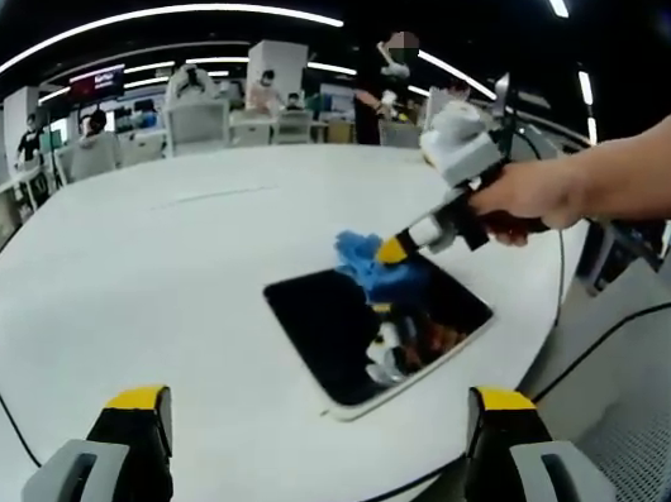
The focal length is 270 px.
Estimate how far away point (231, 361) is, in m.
0.207
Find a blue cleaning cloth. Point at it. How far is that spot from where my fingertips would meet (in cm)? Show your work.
Where the fingertips would meet: at (305, 374), depth ≈ 12.4 cm
Blue cleaning cloth: at (400, 283), depth ≈ 29.6 cm
Ahead = object depth - fingertip depth = 29.6 - 12.4 = 17.2 cm
Right of the fingertips ≈ 10.5 cm
Down from the fingertips ≈ -3.6 cm
Distance = √(ahead² + right² + down²) = √(17.2² + 10.5² + (-3.6)²) = 20.5 cm
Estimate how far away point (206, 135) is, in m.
1.597
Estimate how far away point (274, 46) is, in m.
4.308
